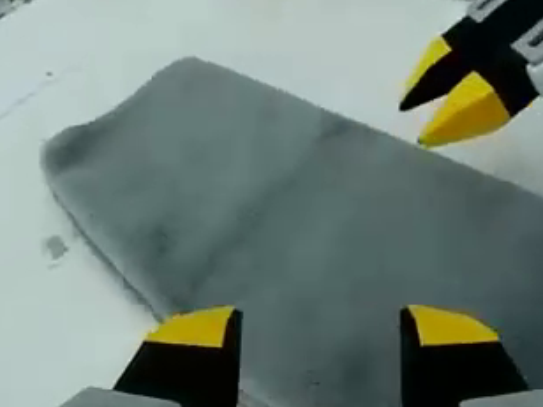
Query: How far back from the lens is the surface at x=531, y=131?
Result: 25.0 cm
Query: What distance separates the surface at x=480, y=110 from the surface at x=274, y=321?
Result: 14.0 cm
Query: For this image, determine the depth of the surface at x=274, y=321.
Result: 16.9 cm
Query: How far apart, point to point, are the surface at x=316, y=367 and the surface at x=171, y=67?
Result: 26.7 cm
